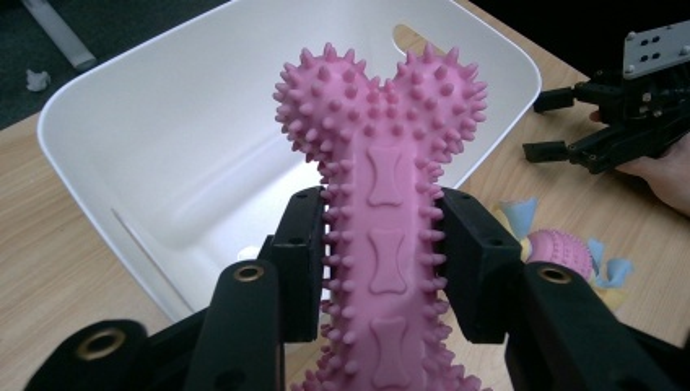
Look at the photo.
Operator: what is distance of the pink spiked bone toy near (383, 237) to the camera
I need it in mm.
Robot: 84 mm
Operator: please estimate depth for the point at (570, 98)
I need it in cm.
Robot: 38.2 cm
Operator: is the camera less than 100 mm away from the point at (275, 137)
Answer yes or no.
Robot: no
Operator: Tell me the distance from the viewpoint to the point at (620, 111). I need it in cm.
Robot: 33.7 cm
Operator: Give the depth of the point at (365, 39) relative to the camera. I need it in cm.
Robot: 32.2 cm
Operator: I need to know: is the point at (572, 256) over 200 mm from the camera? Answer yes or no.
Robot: yes
